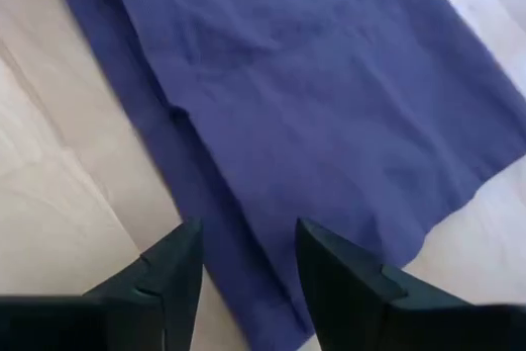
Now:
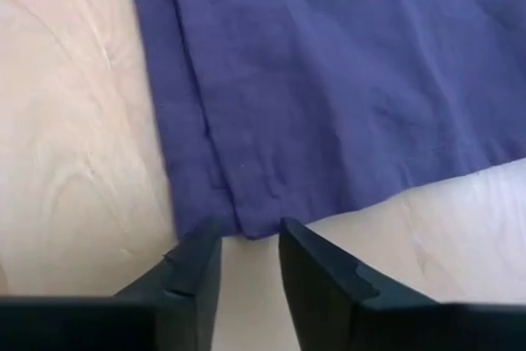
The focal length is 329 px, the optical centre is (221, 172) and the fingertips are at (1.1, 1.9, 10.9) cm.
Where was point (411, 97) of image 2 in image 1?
[407, 150]
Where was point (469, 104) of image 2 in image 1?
[449, 140]
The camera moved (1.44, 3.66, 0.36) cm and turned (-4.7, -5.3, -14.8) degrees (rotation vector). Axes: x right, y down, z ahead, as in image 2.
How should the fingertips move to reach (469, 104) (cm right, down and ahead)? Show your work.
Match in image 1: (449, 140)
Lens distortion: small
Corrected for the turn = (449, 140) rotated by (4.7, 5.3, 14.8) degrees = (502, 178)
Disparity in y = 178 - 104 = 74 px
Pixels from centre = 178 - 172 = 6 px
Depth = (focal length * move down - pixels from centre * move ahead) / disparity = (329 * 3.66 - 6 * 0.36) / 74 = (1204.14 - 2.16) / 74 = 1201.98 / 74 = 16.2 cm
Right of the camera: about 12.4 cm
Down from the camera: about -3.4 cm
From the fingertips = (right, down, depth) - fingertips = (12.4, -3.4, 16.2) - (1.1, 1.9, 10.9) = (11.3, -5.3, 5.3) cm
Would closing now pinch that exact spot? no
